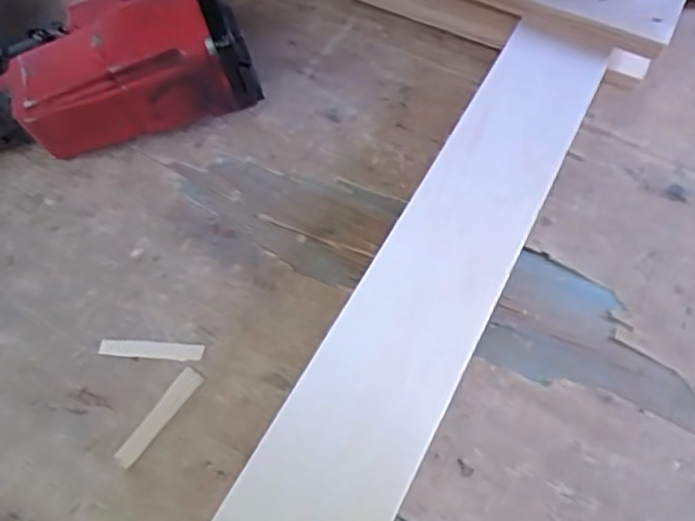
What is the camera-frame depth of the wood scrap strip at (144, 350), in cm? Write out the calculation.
Opposite edges: (99, 346), (204, 354)
True span across the view ≈ 6.2 cm
Span in the image = √((204 - 99)² + (354 - 346)²) = 105 px
Focal length ≈ 660 px
Distance from the camera = focal length × true span / span in the image = 660 × 6.2 / 105 = 39.0 cm
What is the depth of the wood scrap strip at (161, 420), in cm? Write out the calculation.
Opposite edges: (196, 371), (119, 465)
True span across the view ≈ 6.7 cm
Span in the image = √((196 - 119)² + (465 - 371)²) = 122 px
Distance from the camera = focal length × true span / span in the image = 660 × 6.7 / 122 = 36.2 cm
